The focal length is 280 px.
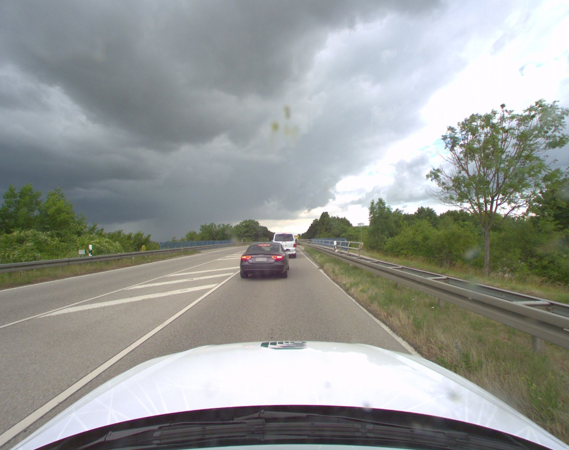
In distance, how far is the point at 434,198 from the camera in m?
11.6

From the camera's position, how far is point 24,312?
19.5 feet

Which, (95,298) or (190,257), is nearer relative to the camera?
(95,298)

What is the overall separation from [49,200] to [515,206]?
2472 centimetres

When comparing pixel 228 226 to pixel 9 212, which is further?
pixel 228 226

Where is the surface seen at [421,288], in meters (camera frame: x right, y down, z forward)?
(2.55, 1.19, 5.23)

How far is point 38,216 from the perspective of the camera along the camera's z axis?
18.4 m

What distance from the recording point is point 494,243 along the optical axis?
11827mm

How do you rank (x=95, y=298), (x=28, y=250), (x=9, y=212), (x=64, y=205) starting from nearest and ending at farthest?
(x=95, y=298)
(x=28, y=250)
(x=9, y=212)
(x=64, y=205)

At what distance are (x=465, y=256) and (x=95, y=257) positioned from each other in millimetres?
18341

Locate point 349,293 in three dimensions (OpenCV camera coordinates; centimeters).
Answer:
(172, 182, 741)

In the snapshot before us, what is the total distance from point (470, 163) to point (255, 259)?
10.2 meters

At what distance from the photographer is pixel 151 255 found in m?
21.1

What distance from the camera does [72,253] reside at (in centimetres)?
1683

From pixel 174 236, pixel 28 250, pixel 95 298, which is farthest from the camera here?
pixel 174 236

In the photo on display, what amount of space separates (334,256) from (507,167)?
8058 mm

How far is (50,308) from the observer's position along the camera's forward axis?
20.2 feet

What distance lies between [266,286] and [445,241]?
9.91 m

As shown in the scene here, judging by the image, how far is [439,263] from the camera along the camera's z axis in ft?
45.8

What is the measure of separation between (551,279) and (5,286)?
1851 cm

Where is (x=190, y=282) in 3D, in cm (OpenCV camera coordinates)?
(-345, 205, 1001)

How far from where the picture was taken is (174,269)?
14.4 m

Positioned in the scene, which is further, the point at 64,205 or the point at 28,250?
the point at 64,205
